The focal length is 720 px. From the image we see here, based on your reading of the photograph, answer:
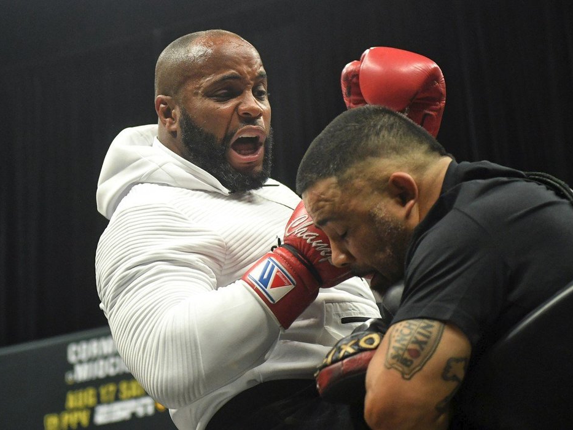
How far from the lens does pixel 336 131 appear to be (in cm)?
134

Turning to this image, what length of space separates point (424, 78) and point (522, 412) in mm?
891

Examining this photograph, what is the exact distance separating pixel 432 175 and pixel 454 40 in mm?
3261

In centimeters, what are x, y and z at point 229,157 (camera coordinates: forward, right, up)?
(184, -14, 15)

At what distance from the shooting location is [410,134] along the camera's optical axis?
1.33m

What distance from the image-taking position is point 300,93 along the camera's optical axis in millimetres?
4683

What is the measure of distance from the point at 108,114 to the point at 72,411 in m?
2.27

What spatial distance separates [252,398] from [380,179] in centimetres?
55

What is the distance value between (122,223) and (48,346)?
238 cm

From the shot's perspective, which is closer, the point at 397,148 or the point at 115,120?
the point at 397,148

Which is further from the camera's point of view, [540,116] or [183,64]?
[540,116]

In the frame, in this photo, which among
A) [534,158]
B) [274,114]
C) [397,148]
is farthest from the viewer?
[274,114]

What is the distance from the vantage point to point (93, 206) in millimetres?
4975

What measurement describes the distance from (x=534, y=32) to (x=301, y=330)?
322 centimetres

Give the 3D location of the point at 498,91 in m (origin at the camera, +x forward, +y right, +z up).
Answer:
(4.15, 1.22, 0.71)

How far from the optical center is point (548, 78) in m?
4.05

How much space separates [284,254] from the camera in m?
1.46

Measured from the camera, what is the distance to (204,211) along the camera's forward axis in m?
1.66

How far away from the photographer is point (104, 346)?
11.9 feet

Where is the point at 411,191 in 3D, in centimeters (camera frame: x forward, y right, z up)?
(126, 22, 4)

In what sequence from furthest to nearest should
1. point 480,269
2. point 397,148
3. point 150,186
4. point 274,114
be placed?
point 274,114 → point 150,186 → point 397,148 → point 480,269

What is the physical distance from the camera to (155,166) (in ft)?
5.81

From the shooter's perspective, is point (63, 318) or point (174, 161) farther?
point (63, 318)
